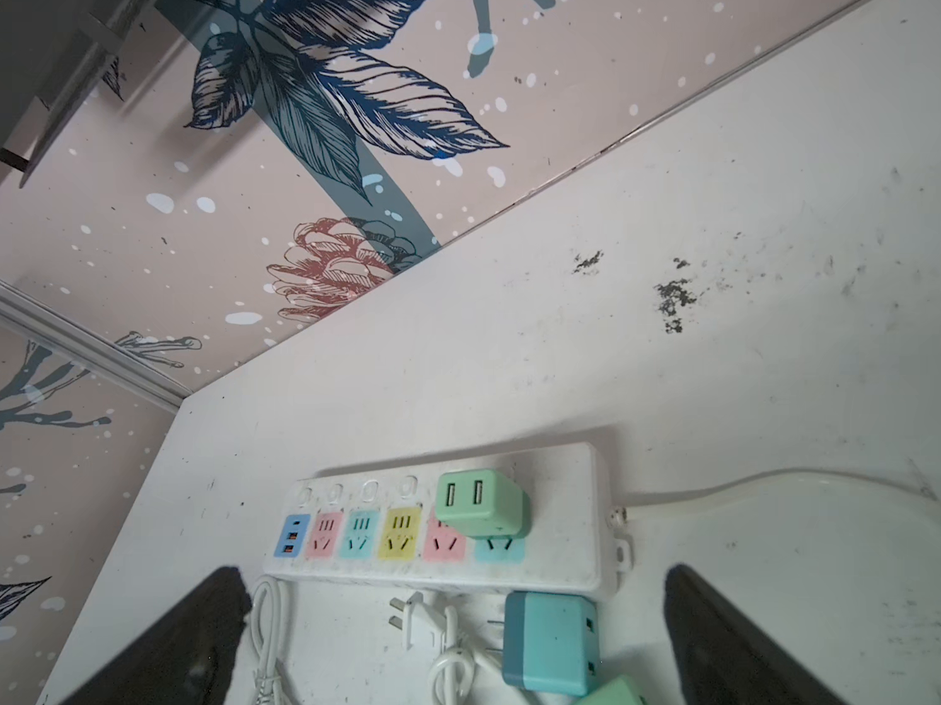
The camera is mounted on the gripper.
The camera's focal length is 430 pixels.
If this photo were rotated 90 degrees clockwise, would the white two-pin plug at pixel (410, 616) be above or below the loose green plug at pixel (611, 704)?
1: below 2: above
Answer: 2
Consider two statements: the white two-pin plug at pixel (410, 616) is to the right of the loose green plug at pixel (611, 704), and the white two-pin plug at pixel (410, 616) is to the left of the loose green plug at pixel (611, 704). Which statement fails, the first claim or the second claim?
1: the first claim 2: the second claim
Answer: 1
